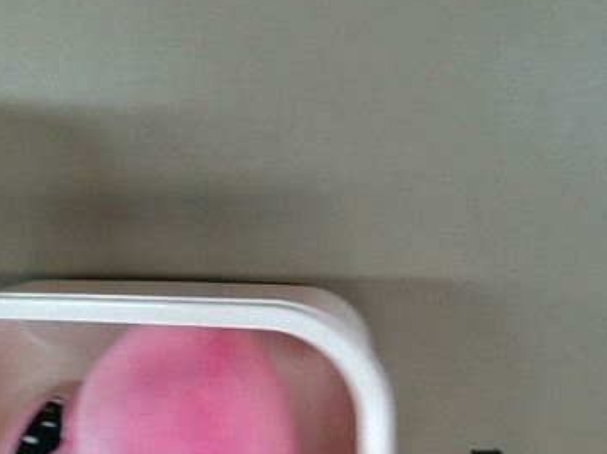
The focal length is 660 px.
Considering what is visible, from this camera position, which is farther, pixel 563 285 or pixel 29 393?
pixel 29 393

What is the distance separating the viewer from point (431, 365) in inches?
18.13

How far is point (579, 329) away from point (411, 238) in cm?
12.8

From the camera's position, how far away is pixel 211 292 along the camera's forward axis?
1.520 ft

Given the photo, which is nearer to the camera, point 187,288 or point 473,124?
point 473,124

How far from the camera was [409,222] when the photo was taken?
0.45 metres

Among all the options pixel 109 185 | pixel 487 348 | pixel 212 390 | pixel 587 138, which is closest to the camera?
pixel 212 390

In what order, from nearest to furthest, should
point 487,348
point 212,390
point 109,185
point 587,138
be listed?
point 212,390 < point 587,138 < point 487,348 < point 109,185

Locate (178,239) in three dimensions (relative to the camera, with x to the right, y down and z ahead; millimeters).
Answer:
(-91, 9, 484)

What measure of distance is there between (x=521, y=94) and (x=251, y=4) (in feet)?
0.62

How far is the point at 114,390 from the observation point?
37.3 cm

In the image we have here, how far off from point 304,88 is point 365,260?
126mm

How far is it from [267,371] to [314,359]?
7.2 cm

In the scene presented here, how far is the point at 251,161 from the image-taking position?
46.5 centimetres

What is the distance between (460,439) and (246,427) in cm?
17.6

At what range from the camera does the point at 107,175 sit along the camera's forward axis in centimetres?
48.8

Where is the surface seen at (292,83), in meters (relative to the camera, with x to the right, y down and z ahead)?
(-0.007, -0.098, 0.451)

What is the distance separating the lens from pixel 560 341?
1.443ft

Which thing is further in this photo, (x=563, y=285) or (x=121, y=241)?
(x=121, y=241)

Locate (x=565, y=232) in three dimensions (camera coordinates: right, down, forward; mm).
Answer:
(173, 4, 429)

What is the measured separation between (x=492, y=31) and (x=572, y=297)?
0.18m

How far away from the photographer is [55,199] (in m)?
0.50

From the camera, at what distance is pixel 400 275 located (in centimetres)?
45.5
